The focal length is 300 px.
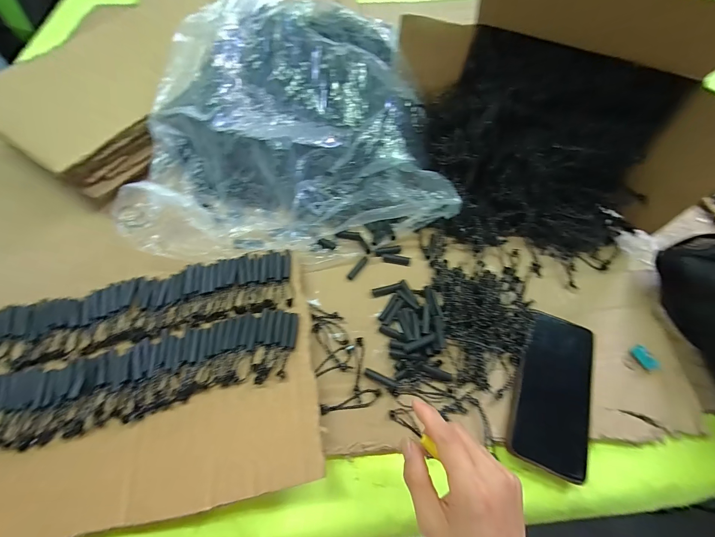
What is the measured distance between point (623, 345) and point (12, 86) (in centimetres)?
94.3

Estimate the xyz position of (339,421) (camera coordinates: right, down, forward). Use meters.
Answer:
(-0.019, 0.159, 0.317)

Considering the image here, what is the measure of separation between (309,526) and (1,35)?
5.686ft

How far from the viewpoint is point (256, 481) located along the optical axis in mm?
269

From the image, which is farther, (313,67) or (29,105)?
(29,105)

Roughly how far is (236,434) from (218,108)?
0.375 metres

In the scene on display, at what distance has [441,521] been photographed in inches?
8.09

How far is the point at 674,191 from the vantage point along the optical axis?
0.366 metres

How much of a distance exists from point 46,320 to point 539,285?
0.586m

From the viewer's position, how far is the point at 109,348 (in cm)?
33.2

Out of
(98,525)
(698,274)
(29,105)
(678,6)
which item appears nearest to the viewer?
(98,525)

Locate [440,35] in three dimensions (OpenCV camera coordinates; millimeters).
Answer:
(105, -296, 386)

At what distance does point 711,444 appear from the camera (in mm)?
315

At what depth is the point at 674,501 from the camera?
30.2cm

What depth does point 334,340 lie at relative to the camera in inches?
13.85

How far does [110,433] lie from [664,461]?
0.556 meters

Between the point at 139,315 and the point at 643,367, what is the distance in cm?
57.3

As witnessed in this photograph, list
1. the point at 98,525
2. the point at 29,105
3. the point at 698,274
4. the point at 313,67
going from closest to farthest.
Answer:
the point at 98,525
the point at 698,274
the point at 313,67
the point at 29,105

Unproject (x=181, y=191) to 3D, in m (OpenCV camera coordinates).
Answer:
(-0.248, -0.108, 0.431)

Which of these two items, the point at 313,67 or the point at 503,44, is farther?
the point at 313,67

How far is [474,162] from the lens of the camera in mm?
401

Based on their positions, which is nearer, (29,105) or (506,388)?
(506,388)

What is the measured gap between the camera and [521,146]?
0.386m
